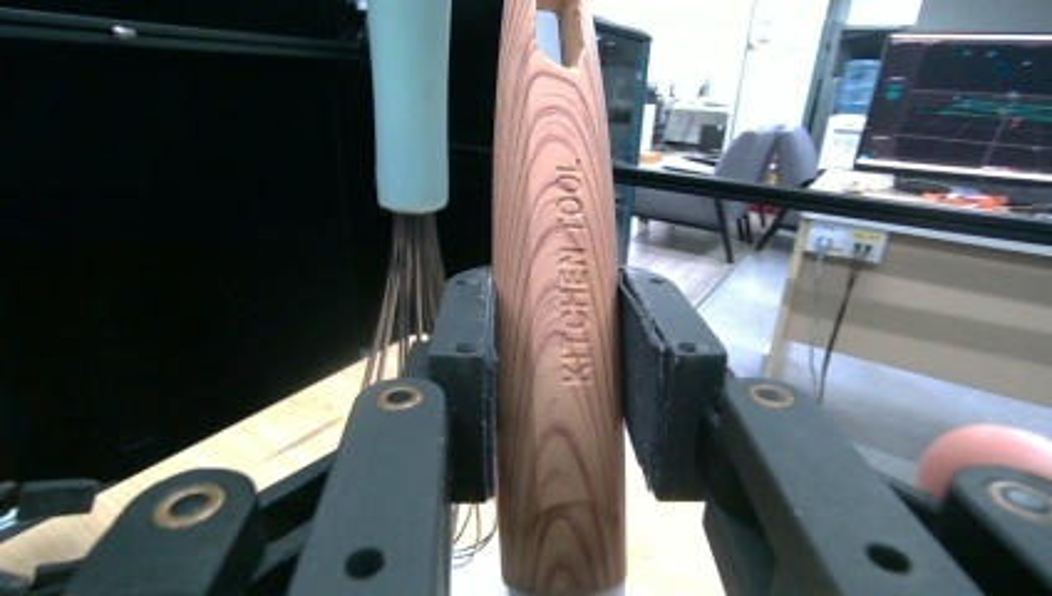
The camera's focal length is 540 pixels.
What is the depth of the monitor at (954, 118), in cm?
135.2
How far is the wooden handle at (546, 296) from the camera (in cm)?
9.2
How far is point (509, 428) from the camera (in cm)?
9.1
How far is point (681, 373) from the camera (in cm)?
7.5
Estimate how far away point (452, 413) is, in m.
0.077
